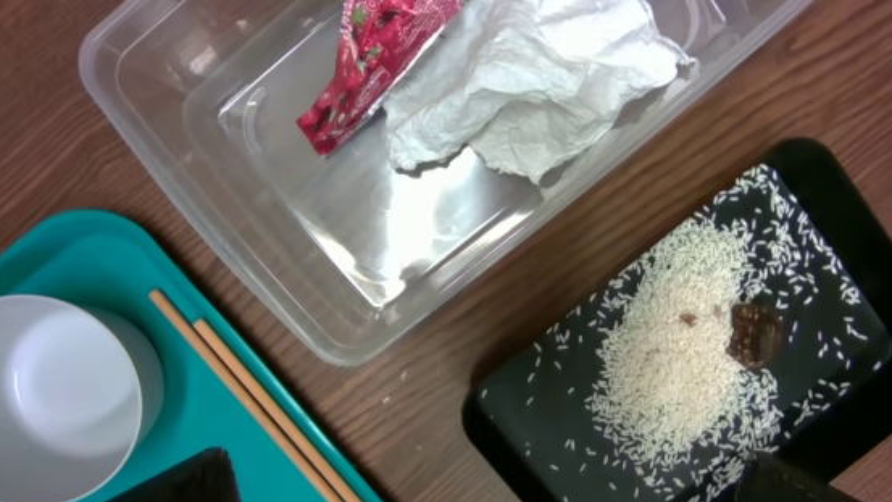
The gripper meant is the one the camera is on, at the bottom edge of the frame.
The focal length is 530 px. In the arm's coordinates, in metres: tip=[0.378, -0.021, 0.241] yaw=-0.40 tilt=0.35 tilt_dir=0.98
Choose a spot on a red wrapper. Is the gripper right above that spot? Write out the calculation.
Red wrapper: pixel (389, 26)
Going straight down, the gripper lands at: (459, 309)
Offset right in the picture ~ -0.039 m
Offset up in the picture ~ 0.162 m
Picture right, in the arm's axes = (cos(yaw), sin(yaw)) = (cos(-0.40), sin(-0.40)) = (0.921, -0.389)
Picture up, in the arm's axes = (-sin(yaw), cos(yaw)) = (0.389, 0.921)
Move = offset right * picture right + offset up * picture up = -0.039 * (0.921, -0.389) + 0.162 * (0.389, 0.921) = (0.027, 0.164) m
Target = tip + move = (0.378, -0.021) + (0.027, 0.164) = (0.405, 0.143) m
Distance to move = sqrt(0.027**2 + 0.164**2) = 0.166 m
Lined up (within 0.02 m)? 0.166 >= 0.02, so no
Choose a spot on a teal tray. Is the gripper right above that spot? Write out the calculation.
Teal tray: pixel (89, 260)
Going straight down, the gripper lands at: (459, 309)
Offset right in the picture ~ -0.232 m
Offset up in the picture ~ 0.031 m
Picture right, in the arm's axes = (cos(yaw), sin(yaw)) = (cos(-0.40), sin(-0.40)) = (0.921, -0.389)
Picture up, in the arm's axes = (-sin(yaw), cos(yaw)) = (0.389, 0.921)
Move = offset right * picture right + offset up * picture up = -0.232 * (0.921, -0.389) + 0.031 * (0.389, 0.921) = (-0.202, 0.119) m
Target = tip + move = (0.378, -0.021) + (-0.202, 0.119) = (0.176, 0.098) m
Distance to move = sqrt((-0.202)**2 + 0.119**2) = 0.234 m
Lined up (within 0.02 m)? 0.234 >= 0.02, so no
